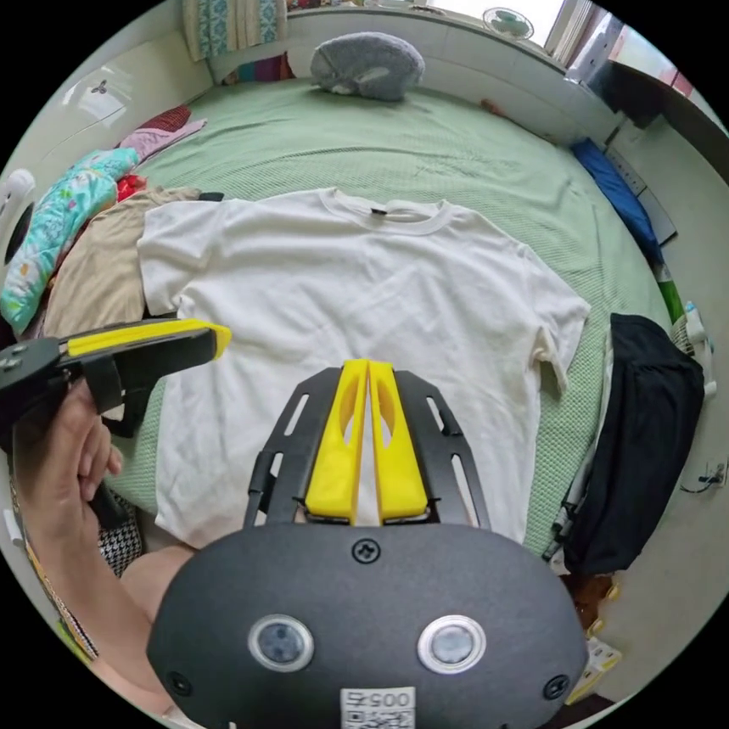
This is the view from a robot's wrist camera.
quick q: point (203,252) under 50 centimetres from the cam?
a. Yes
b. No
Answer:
a
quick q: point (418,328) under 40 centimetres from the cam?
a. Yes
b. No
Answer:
a
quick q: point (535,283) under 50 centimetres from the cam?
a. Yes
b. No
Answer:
a
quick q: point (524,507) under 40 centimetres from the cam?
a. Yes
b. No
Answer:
a
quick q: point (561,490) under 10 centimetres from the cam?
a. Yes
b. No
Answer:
b
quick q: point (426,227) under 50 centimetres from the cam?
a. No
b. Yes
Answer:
b
